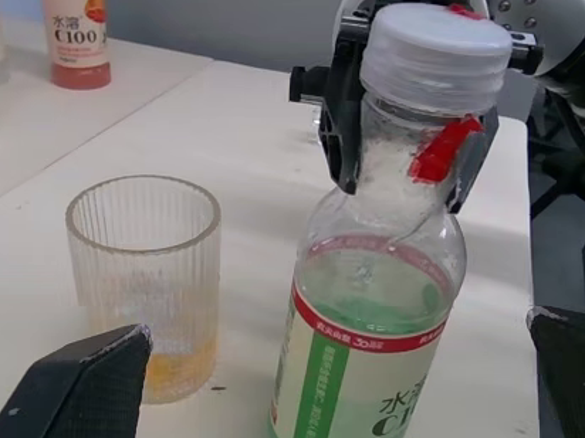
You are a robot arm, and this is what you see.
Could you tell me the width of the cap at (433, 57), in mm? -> Close to 36 mm.
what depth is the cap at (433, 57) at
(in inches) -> About 5.5 in.
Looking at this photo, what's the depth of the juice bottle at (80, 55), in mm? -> Estimated at 576 mm.
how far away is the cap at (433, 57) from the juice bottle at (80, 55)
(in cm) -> Roughly 53.4 cm in a straight line.
